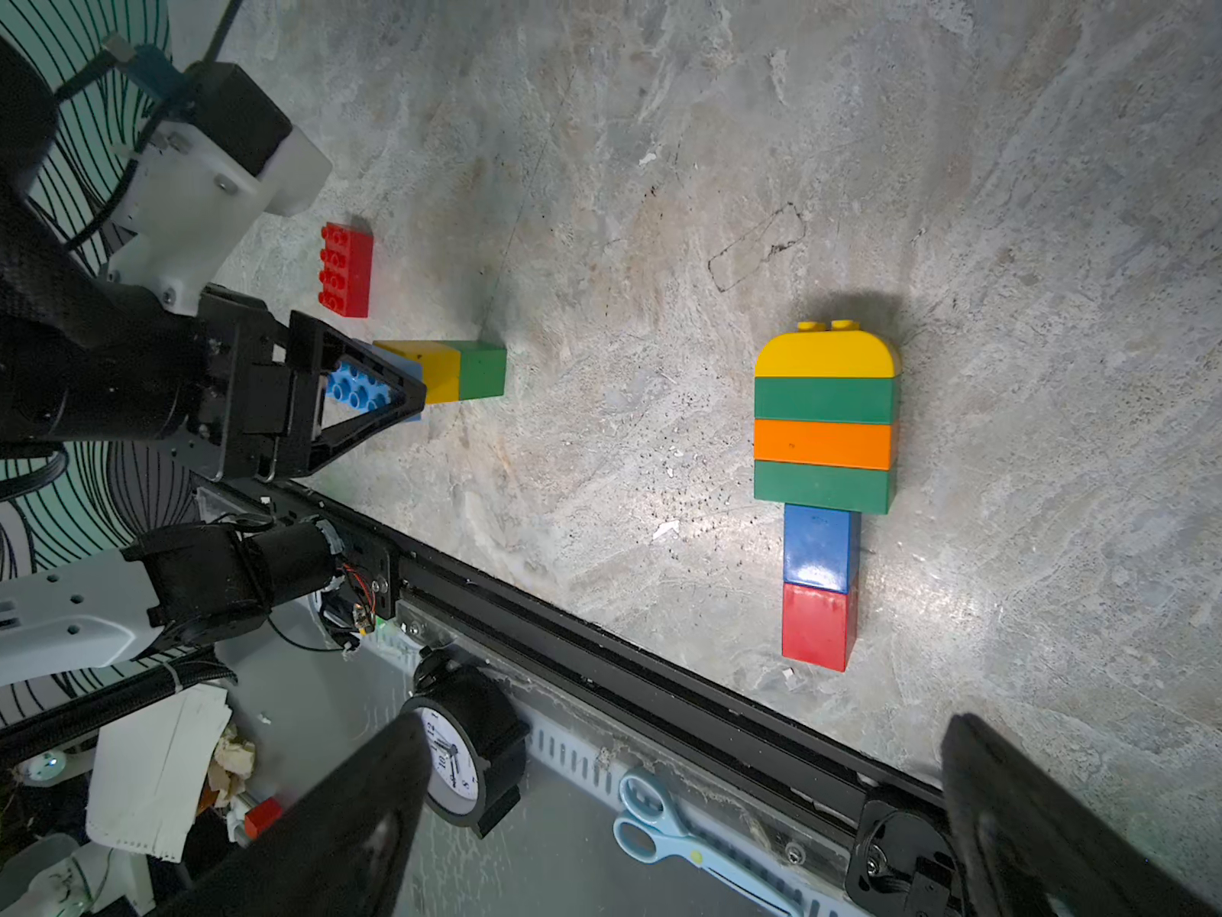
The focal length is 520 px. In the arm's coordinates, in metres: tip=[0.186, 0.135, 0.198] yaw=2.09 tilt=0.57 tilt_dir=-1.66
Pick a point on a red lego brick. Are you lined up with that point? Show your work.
Red lego brick: pixel (820, 616)
Going straight down, the gripper lands at: (846, 519)
Error right in the picture ≈ -0.011 m
Error up in the picture ≈ -0.047 m
Picture right, in the arm's axes = (cos(yaw), sin(yaw)) = (cos(2.09), sin(2.09)) = (-0.496, 0.868)
Picture up, in the arm's axes = (-sin(yaw), cos(yaw)) = (-0.868, -0.496)
Move = error right × picture right + error up × picture up = -0.011 × (-0.496, 0.868) + (-0.047) × (-0.868, -0.496) = (0.046, 0.014) m
Target = tip + move = (0.186, 0.135) + (0.046, 0.014) = (0.232, 0.149) m
Distance to move = √(0.046² + 0.014²) = 0.048 m
Lined up (within 0.02 m)? 0.048 ≥ 0.02, so no
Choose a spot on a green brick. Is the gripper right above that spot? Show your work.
Green brick: pixel (810, 485)
Going straight down, the gripper lands at: (846, 519)
Error right in the picture ≈ -0.018 m
Error up in the picture ≈ 0.014 m
Picture right, in the arm's axes = (cos(yaw), sin(yaw)) = (cos(2.09), sin(2.09)) = (-0.496, 0.868)
Picture up, in the arm's axes = (-sin(yaw), cos(yaw)) = (-0.868, -0.496)
Move = error right × picture right + error up × picture up = -0.018 × (-0.496, 0.868) + 0.014 × (-0.868, -0.496) = (-0.003, -0.023) m
Target = tip + move = (0.186, 0.135) + (-0.003, -0.023) = (0.183, 0.112) m
Distance to move = √((-0.003)² + (-0.023)²) = 0.023 m
Lined up (within 0.02 m)? 0.023 ≥ 0.02, so no
